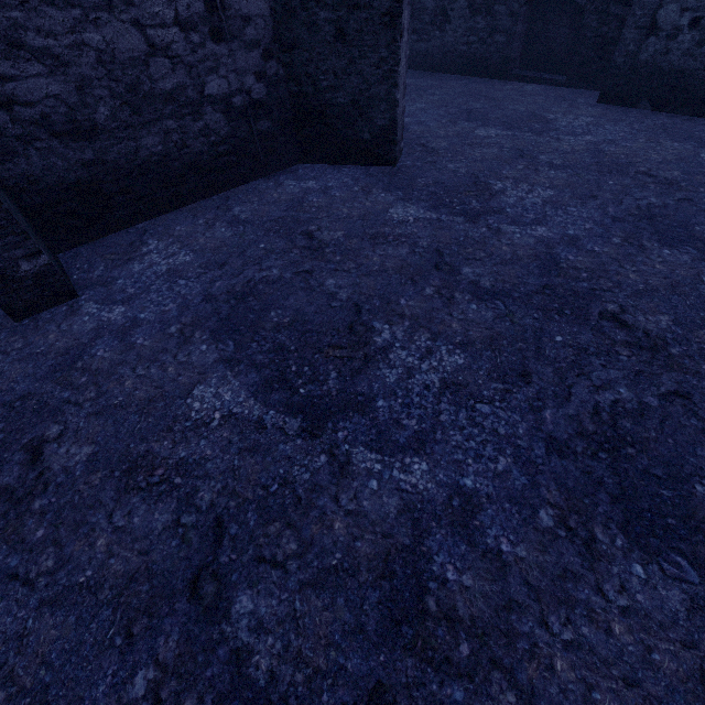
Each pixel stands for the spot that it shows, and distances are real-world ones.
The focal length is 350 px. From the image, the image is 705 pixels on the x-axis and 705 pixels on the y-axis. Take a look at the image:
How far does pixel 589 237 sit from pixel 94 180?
19.2ft

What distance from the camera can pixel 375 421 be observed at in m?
2.54

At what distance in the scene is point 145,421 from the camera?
2670 millimetres

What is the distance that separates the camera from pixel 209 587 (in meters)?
1.91

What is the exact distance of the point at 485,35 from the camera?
855 cm

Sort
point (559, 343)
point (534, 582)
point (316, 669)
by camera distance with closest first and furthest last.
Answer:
point (316, 669) < point (534, 582) < point (559, 343)

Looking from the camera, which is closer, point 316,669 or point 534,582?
point 316,669

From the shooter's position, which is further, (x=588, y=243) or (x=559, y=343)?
(x=588, y=243)

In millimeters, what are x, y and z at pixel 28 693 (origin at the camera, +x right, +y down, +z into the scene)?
(-1540, 1619, 1674)

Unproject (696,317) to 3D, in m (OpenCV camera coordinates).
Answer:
(2.93, -0.29, 3.00)

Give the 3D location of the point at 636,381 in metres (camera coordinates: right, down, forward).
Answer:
(2.10, 0.22, 2.61)

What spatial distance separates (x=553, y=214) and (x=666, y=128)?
12.7 feet

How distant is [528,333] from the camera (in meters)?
3.01

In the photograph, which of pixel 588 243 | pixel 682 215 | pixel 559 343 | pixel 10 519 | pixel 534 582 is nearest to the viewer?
pixel 534 582

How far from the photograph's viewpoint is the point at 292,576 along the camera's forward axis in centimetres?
192

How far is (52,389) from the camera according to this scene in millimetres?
2949

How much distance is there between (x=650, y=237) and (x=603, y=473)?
3.10 meters

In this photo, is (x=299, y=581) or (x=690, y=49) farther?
(x=690, y=49)

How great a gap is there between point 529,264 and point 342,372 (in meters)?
2.34

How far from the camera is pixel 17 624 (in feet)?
6.11

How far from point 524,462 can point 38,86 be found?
569 centimetres

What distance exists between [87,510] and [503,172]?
6125 millimetres

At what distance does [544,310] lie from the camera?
10.5 feet
